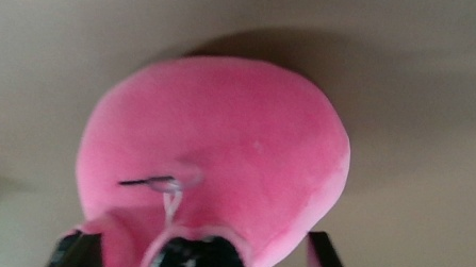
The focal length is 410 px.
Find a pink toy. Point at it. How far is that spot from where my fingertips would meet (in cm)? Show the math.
Where the fingertips would meet: at (205, 245), depth ≈ 16.4 cm
Pink toy: at (214, 157), depth ≈ 20.8 cm
Forward = object depth − fingertip depth = 20.8 − 16.4 = 4.4 cm
Right of the fingertips ≈ 0.2 cm
Down from the fingertips ≈ -2.8 cm
Distance = √(forward² + right² + down²) = √(4.4² + 0.2² + (-2.8)²) = 5.2 cm
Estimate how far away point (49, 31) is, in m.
0.345
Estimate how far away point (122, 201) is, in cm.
20.8
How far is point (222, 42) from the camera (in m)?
0.300
